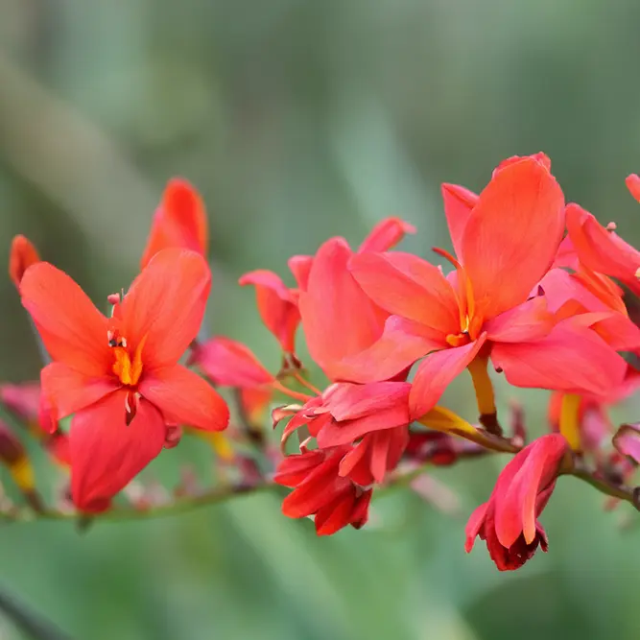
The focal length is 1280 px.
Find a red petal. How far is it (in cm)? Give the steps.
Position in the image: (512, 235)
Opposite edges: (485, 318), (535, 160)
Size in pixels = √((535 − 485)² + (318 − 160)²) = 166 px
True size ≈ 2.5 cm
Depth = focal length × true size / size in pixels = 1280 × 2.5 / 166 = 19.3 cm
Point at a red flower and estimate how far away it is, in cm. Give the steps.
Position in the image: (122, 368)
Opposite edges: (103, 509), (158, 253)
Size in pixels = √((158 − 103)² + (509 − 253)²) = 262 px
True size ≈ 4.2 cm
Depth = focal length × true size / size in pixels = 1280 × 4.2 / 262 = 20.5 cm
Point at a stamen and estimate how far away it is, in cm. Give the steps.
Position in the image: (462, 292)
Opposite edges: (448, 251), (475, 338)
Size in pixels = √((475 − 448)² + (338 − 251)²) = 91 px
True size ≈ 1.4 cm
Depth = focal length × true size / size in pixels = 1280 × 1.4 / 91 = 19.7 cm
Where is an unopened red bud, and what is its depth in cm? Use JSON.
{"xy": [21, 258], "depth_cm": 22.4}
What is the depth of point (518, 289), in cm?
19.3
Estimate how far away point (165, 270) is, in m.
0.204
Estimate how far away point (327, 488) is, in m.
0.196
